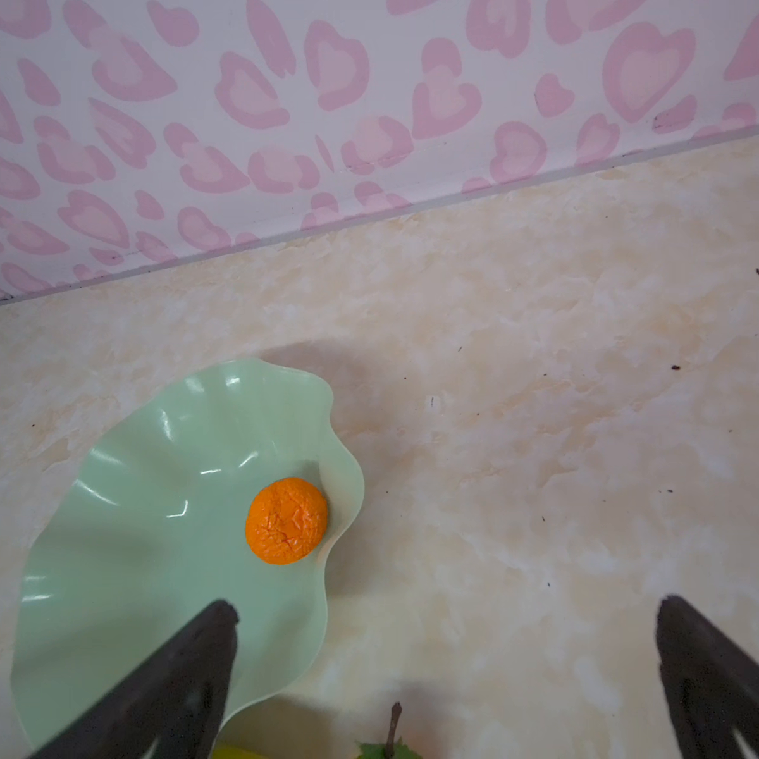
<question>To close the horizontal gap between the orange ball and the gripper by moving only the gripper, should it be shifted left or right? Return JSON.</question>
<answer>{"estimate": "left"}</answer>
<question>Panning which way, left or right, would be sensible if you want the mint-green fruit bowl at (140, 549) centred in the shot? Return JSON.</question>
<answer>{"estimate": "left"}</answer>
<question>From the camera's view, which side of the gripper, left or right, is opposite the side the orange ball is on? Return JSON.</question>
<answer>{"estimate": "right"}</answer>
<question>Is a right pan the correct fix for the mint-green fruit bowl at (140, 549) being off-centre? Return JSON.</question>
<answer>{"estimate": "no"}</answer>
